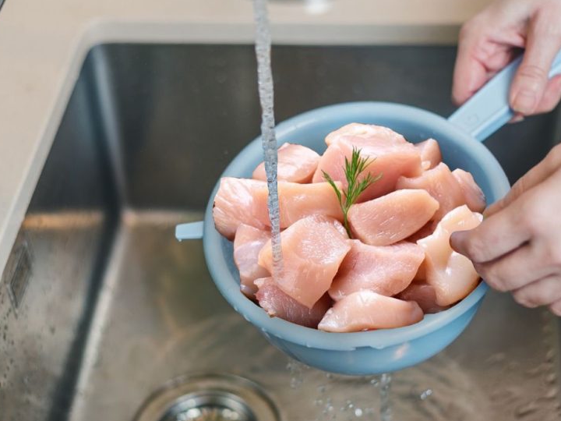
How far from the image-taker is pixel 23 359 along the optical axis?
0.93 m

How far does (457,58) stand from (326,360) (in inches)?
15.8

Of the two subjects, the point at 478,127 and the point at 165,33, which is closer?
the point at 478,127

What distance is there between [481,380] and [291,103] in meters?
0.43

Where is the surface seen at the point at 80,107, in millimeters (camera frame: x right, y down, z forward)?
(-248, -128, 1105)

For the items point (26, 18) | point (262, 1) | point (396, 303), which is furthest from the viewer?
point (26, 18)

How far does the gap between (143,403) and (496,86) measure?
1.78 ft

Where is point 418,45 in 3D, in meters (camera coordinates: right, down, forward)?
(0.17, -0.20, 1.11)

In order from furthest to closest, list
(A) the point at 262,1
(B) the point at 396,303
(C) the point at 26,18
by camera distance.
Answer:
(C) the point at 26,18
(B) the point at 396,303
(A) the point at 262,1

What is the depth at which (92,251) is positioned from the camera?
1135 mm

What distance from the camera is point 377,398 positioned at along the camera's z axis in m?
1.02

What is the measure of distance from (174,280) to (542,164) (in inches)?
23.4

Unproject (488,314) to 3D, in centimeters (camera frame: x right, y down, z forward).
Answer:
(25, 13, 109)

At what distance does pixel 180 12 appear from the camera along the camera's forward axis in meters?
1.12

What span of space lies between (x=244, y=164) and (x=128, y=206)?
1.26ft

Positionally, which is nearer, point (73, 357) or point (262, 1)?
point (262, 1)

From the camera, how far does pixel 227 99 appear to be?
1.16 meters

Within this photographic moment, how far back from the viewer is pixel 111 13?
1.13m

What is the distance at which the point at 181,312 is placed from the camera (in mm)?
1132

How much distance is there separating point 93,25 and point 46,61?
0.09 m

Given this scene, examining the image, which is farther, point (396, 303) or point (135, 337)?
point (135, 337)

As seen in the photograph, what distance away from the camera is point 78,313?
1090mm

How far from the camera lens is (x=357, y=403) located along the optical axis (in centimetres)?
102
